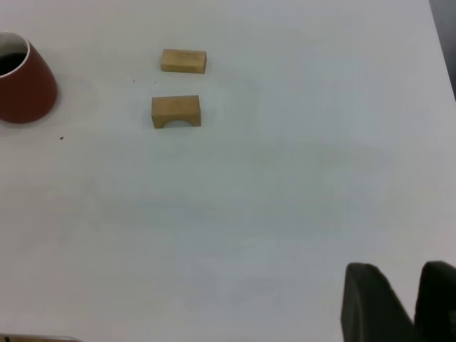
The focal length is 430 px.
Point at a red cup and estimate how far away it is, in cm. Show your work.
Location: (25, 88)
Endpoints: (29, 41), (29, 122)
Size in the image = 122 − 41 = 81 px
Real size ≈ 10.1 cm
Depth = focal length × real size ÷ size in the image = 430 × 10.1 ÷ 81 = 53.6 cm
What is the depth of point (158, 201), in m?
0.515
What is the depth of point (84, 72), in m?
0.613
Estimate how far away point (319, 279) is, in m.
0.471
